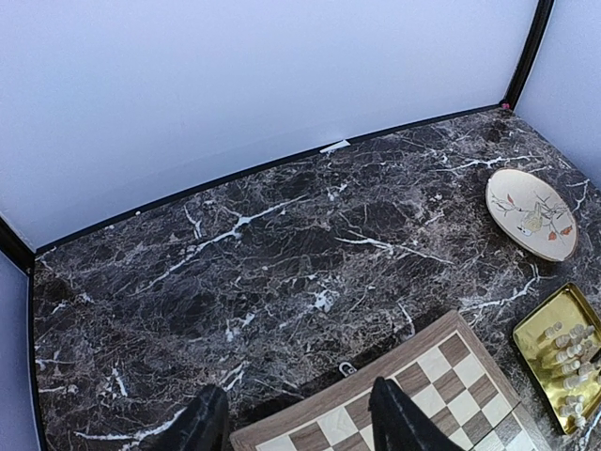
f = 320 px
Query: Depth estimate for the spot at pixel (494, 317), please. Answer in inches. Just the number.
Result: 14.0
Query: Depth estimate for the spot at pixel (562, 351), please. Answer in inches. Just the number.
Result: 12.0
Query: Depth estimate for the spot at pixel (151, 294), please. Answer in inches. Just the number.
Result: 15.1
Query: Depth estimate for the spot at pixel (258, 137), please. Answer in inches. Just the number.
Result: 19.9
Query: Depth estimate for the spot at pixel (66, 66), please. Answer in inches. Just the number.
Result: 11.3
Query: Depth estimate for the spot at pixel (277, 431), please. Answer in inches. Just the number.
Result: 10.5
